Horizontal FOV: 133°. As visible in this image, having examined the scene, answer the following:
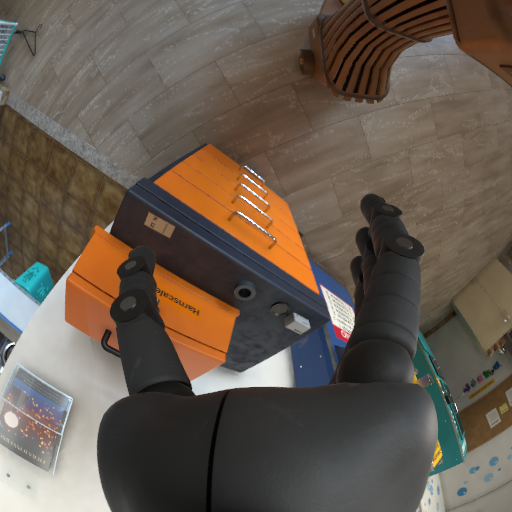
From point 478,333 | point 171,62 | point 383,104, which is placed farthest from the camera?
point 478,333

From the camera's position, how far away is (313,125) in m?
1.04

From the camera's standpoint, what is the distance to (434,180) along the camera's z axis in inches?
46.64

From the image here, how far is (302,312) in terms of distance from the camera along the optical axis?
553mm

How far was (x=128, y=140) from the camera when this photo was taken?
1042 mm

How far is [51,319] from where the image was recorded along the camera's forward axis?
0.42m

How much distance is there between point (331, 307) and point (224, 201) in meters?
0.89

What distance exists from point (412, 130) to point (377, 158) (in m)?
0.34

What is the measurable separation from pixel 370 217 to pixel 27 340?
29.49 inches

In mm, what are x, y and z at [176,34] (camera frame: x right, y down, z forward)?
(-427, -1191, 697)

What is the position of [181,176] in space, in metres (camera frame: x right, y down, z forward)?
(-0.203, -0.216, 0.550)

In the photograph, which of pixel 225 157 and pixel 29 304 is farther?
pixel 29 304

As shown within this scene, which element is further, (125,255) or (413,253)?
(125,255)

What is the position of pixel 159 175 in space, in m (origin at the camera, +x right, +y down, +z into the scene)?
(-0.248, -0.207, 0.504)

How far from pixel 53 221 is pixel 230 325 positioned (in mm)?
1915

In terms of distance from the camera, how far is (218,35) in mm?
728

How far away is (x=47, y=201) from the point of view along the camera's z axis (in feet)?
3.92

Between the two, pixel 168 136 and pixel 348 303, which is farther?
pixel 348 303

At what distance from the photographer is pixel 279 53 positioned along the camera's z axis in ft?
2.63

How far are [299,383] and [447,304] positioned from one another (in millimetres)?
2562

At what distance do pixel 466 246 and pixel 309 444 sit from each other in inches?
103.67

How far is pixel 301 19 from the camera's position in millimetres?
664

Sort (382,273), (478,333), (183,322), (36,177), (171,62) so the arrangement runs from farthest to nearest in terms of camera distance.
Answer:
(478,333) → (36,177) → (171,62) → (183,322) → (382,273)
